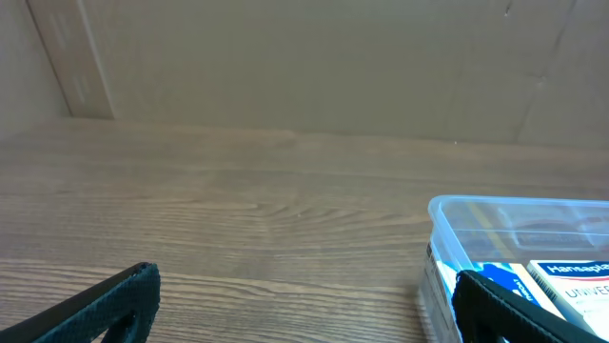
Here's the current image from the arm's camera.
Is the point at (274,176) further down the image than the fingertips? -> no
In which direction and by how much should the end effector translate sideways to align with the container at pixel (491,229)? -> right: 16.6 cm
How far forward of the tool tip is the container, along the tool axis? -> 15.3 cm
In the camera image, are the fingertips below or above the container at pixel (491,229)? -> below
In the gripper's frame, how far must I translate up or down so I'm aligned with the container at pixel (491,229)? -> down: 9.3 cm
